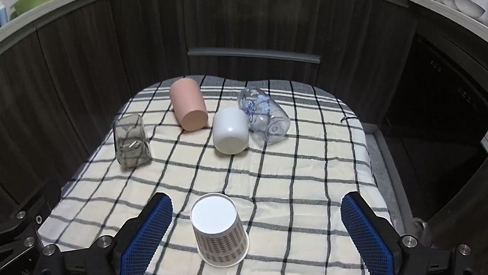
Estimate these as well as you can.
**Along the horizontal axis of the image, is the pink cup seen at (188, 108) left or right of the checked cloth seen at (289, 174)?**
Left.

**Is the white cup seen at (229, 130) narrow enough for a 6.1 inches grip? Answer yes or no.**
Yes.

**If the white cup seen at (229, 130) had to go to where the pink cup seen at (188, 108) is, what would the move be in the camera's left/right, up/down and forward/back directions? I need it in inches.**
3.5 inches left, 1.7 inches up, 1.8 inches forward.

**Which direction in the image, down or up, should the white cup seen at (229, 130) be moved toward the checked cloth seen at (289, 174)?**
Down.

